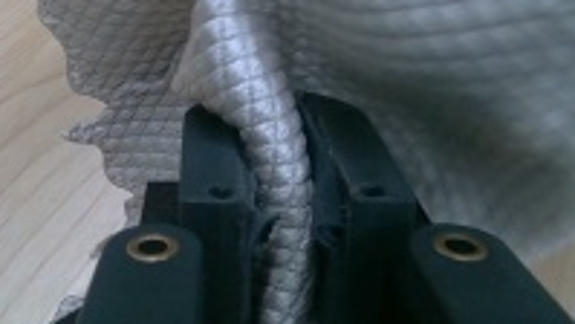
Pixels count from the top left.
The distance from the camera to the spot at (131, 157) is 13.4 centimetres.
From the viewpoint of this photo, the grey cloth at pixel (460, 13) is 10.1 centimetres away.
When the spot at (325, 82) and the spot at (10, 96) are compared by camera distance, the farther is the spot at (10, 96).
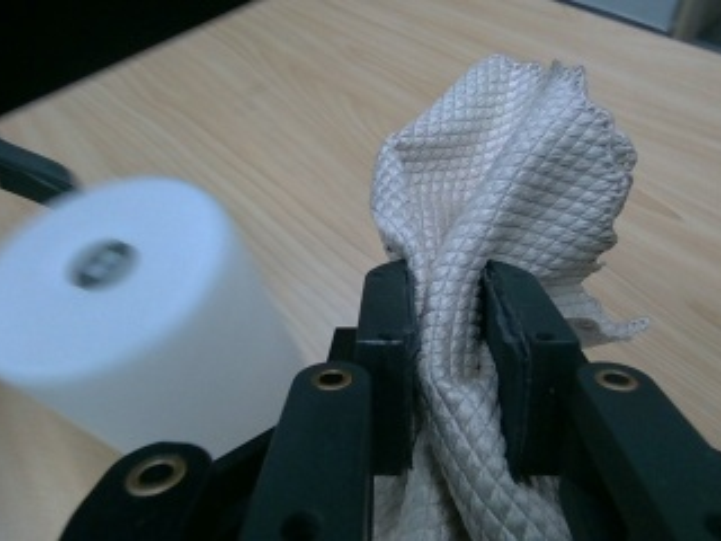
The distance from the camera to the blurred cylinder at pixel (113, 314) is 14.8 centimetres.
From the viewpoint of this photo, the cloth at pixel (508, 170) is 9.1 centimetres away.
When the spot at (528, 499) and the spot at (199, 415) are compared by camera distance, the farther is the spot at (199, 415).
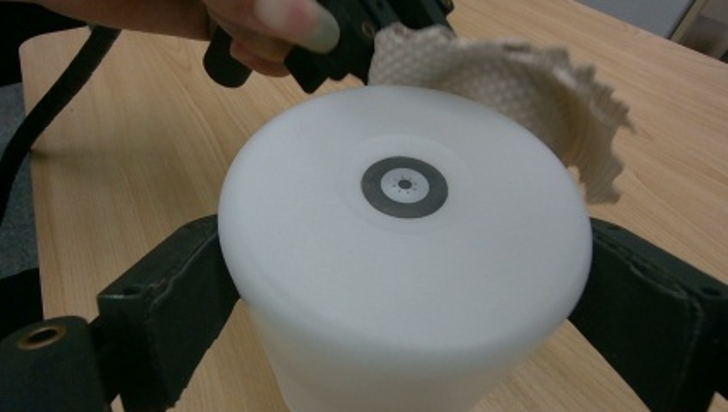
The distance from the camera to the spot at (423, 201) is 7.4 centimetres.
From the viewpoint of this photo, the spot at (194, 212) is 23.1 centimetres away.
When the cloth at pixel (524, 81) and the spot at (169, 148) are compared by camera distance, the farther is the spot at (169, 148).
